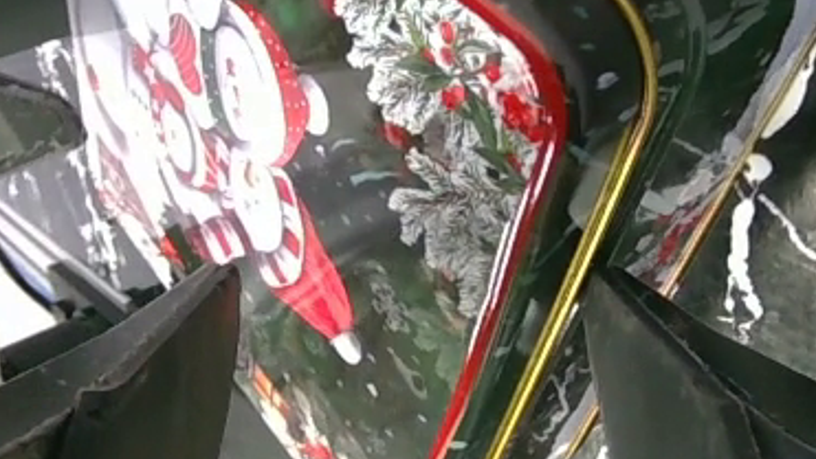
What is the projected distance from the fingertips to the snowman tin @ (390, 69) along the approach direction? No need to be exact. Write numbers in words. fifteen millimetres
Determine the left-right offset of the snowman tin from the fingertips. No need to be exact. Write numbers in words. left three millimetres
